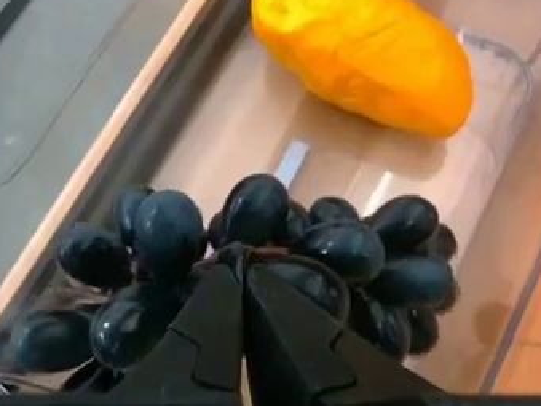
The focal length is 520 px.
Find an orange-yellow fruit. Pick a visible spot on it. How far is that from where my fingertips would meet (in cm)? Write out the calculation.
Where the fingertips would meet: pixel (242, 284), depth ≈ 11.0 cm
Orange-yellow fruit: pixel (372, 53), depth ≈ 21.7 cm
Forward = object depth − fingertip depth = 21.7 − 11.0 = 10.7 cm
Right of the fingertips ≈ 6.5 cm
Down from the fingertips ≈ -7.8 cm
Straight-line distance = √(forward² + right² + down²) = √(10.7² + 6.5² + (-7.8)²) = 14.8 cm
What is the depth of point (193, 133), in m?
0.276
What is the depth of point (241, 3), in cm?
29.1
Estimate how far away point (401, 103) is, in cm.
22.0
